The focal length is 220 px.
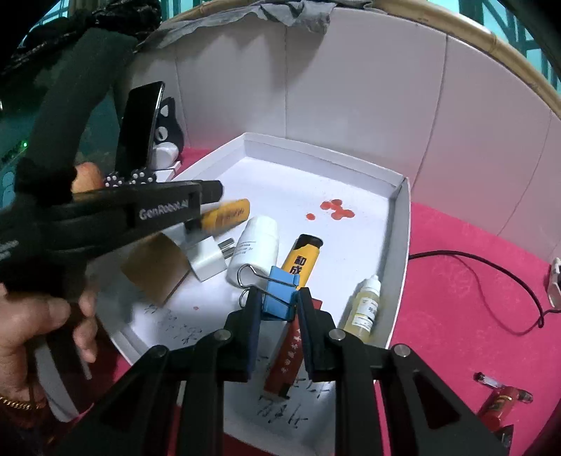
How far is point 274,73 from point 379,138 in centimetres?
16.4

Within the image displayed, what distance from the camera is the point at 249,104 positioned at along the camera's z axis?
0.27m

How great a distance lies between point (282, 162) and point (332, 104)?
118 mm

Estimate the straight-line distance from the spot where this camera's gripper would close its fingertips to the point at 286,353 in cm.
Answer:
4.3

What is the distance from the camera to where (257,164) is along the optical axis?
31.9cm

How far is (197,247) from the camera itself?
0.576 ft

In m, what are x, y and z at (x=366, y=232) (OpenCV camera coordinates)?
(0.098, -0.005, 0.225)

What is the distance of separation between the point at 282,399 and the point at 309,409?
0.02 m

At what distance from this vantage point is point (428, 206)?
10.37 inches

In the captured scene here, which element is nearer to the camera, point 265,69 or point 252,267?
point 252,267

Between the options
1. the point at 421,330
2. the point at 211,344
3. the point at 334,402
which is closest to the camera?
the point at 211,344

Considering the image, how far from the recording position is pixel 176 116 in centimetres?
32.7

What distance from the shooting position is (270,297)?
12.8 cm

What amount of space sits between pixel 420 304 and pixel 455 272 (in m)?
0.08

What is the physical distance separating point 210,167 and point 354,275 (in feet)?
0.75

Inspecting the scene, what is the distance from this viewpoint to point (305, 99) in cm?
24.0

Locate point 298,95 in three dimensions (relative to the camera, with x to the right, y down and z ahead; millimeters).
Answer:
(27, -185, 239)

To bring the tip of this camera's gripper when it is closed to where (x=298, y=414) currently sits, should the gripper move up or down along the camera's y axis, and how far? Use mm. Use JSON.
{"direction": "down", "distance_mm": 87}

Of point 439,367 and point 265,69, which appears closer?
point 439,367

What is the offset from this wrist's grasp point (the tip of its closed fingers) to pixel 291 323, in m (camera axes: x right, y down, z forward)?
(0.008, 0.027, 0.019)

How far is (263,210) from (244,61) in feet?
0.71

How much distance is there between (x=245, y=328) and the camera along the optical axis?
87 mm

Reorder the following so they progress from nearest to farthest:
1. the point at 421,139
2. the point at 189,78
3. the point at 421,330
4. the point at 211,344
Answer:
the point at 211,344 → the point at 421,330 → the point at 421,139 → the point at 189,78

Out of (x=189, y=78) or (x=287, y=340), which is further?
(x=189, y=78)

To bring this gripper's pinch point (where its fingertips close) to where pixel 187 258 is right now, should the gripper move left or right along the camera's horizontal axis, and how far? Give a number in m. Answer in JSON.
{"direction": "left", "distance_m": 0.077}

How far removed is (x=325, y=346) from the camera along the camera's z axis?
7.7cm

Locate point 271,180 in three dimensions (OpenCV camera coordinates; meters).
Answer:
(-0.009, -0.078, 0.291)
